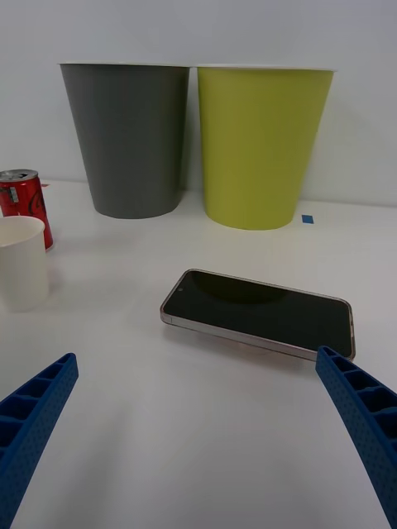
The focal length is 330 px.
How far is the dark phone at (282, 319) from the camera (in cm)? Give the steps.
Real size ≈ 16.4 cm
Edge pixels: (167, 295), (354, 335)
Apparent size = sqrt((354 - 167)^2 + (335 - 295)^2) = 191 px
Depth = focal length * real size / apparent size = 330 * 16.4 / 191 = 28.3 cm
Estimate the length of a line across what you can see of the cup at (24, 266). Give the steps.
Real size ≈ 9.9 cm
Edge pixels: (24, 216), (24, 311)
Apparent size = 311 - 216 = 95 px
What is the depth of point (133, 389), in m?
0.258
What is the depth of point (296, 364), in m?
0.284
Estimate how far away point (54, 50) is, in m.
0.603
